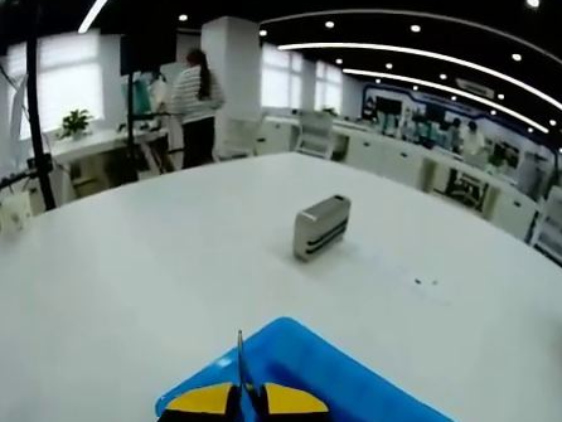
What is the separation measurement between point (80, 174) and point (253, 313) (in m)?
3.466

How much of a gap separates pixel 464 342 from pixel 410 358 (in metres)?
0.094

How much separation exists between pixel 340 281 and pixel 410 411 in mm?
208

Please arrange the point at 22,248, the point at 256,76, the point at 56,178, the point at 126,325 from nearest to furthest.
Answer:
the point at 126,325 → the point at 22,248 → the point at 56,178 → the point at 256,76

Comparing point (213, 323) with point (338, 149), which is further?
point (338, 149)

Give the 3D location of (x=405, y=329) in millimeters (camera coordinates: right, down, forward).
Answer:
(145, 126, 257)

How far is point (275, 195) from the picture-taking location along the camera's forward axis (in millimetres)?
593

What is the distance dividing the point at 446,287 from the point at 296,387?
0.942 ft

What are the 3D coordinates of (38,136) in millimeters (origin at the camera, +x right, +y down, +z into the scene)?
(-684, -263, 519)

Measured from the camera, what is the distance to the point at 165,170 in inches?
85.81

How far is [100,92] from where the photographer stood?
323.8 cm

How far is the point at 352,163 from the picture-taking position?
104.89 inches

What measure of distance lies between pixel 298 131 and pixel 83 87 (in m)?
3.328

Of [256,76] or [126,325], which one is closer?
[126,325]

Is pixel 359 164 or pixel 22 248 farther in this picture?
pixel 359 164

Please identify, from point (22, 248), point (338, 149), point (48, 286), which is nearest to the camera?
point (48, 286)

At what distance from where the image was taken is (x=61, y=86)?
2.696 m

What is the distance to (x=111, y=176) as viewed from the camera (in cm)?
221.7

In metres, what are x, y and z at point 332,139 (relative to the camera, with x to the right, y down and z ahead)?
(0.567, -0.794, 2.829)

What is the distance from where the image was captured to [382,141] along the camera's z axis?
2.413 metres

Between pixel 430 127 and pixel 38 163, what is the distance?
551.0 cm

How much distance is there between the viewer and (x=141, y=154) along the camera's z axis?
6.556 feet

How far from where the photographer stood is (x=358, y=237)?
45.0 cm
